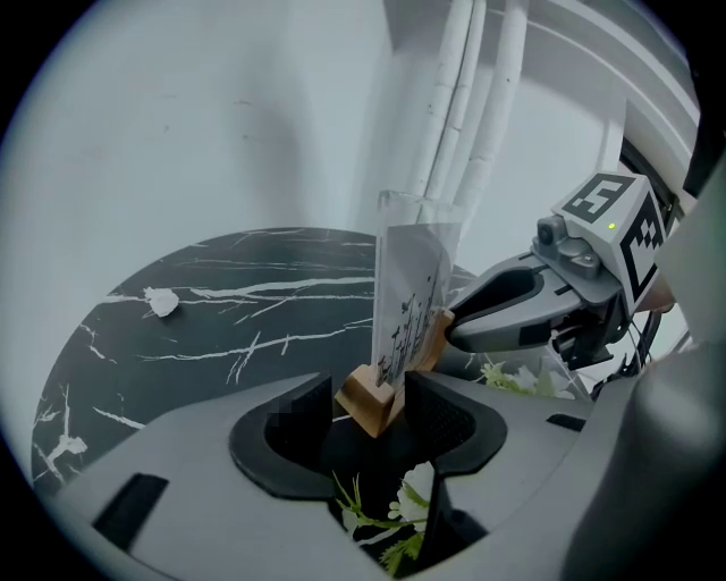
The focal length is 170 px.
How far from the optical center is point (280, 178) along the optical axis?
0.373 meters

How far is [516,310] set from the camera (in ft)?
0.303

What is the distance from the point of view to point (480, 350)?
10.9 centimetres

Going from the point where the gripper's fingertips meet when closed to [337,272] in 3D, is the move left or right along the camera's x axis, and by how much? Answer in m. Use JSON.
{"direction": "left", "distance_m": 0.051}

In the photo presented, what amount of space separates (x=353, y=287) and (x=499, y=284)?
177 mm

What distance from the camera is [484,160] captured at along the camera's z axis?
1.240 feet

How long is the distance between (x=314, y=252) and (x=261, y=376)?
23.4cm

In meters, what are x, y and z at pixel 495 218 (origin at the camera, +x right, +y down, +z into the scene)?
(0.486, -0.271, 0.523)

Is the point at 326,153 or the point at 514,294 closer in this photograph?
the point at 514,294

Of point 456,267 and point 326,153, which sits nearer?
point 456,267

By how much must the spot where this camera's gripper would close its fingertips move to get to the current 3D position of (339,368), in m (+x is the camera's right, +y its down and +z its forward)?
(-0.030, 0.015, 0.032)

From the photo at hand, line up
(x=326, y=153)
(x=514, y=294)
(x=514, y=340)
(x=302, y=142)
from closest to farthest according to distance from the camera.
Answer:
(x=514, y=340)
(x=514, y=294)
(x=302, y=142)
(x=326, y=153)

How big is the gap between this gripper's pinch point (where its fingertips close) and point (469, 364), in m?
0.122

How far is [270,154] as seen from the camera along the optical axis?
1.025 feet

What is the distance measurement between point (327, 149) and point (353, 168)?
182mm

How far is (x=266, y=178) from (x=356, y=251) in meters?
0.293

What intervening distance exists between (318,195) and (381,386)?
599mm

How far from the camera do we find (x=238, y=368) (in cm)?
11.8

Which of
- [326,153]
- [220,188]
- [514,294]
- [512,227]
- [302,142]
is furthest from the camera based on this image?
[512,227]

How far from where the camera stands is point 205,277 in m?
0.193

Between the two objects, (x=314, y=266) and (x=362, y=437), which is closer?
(x=362, y=437)

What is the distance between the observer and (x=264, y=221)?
1.288 feet

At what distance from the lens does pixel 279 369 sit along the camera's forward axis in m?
0.128

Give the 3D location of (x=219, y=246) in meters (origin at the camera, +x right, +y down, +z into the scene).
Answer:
(-0.276, -0.084, 0.263)

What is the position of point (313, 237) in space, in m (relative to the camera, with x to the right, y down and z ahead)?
(-0.114, -0.118, 0.363)

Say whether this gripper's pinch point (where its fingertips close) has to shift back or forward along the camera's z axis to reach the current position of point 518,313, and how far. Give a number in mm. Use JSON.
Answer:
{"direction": "back", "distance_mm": 20}

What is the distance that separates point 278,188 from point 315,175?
0.489 ft
